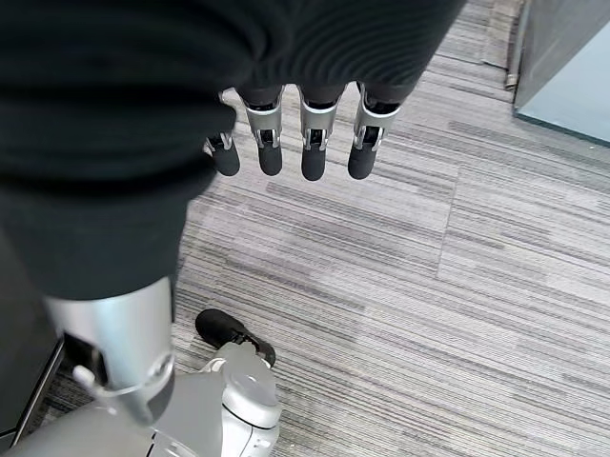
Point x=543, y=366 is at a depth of 22.9 in.
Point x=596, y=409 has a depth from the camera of 21.9 in.
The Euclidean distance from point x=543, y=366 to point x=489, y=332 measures 4.4 in.
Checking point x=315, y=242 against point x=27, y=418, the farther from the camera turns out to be point x=315, y=242.
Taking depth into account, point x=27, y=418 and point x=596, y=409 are 36.7 in apart.
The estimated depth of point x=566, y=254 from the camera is 25.4 in.
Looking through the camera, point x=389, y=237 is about 26.2 in away.
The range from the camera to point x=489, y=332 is 23.7 in.
